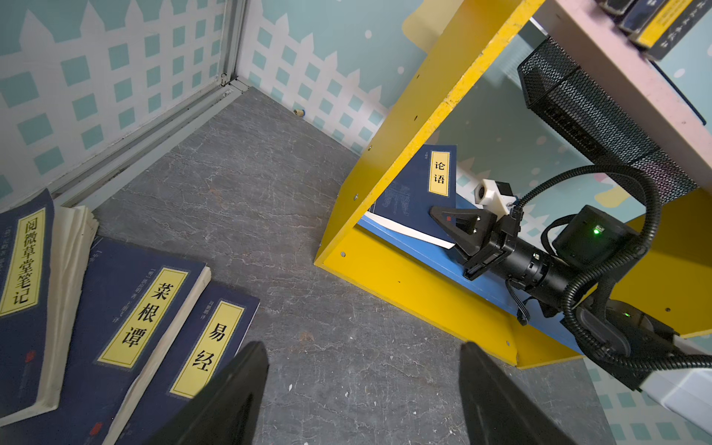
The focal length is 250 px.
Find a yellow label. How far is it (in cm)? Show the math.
Location: (204, 359)
Endpoints: (196, 344), (220, 358)
Apparent size = √((220 − 196)² + (358 − 344)²) = 28 px
Real size ≈ 3.0 cm
Distance = focal length × real size / apparent size = 250 × 3.0 / 28 = 26.8 cm
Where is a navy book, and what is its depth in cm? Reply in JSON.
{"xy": [421, 187], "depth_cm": 38.2}
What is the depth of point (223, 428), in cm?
7.0
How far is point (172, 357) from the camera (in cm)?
26.2
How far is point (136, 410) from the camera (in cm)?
23.1
